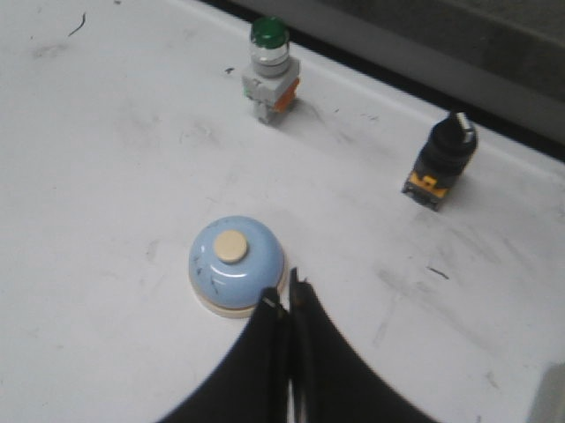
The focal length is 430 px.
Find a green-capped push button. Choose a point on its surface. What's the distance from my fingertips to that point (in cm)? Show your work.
Where the fingertips would meet: at (291, 320), depth ~ 11.7 cm
Green-capped push button: at (269, 33), depth ~ 28.4 cm
Forward = object depth - fingertip depth = 28.4 - 11.7 = 16.7 cm
Right of the fingertips ~ -1.0 cm
Down from the fingertips ~ -14.2 cm
Distance = sqrt(forward**2 + right**2 + down**2) = sqrt(16.7**2 + (-1.0)**2 + (-14.2)**2) = 21.9 cm
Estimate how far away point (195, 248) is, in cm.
26.3
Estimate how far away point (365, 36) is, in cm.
35.5
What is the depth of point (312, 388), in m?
0.069
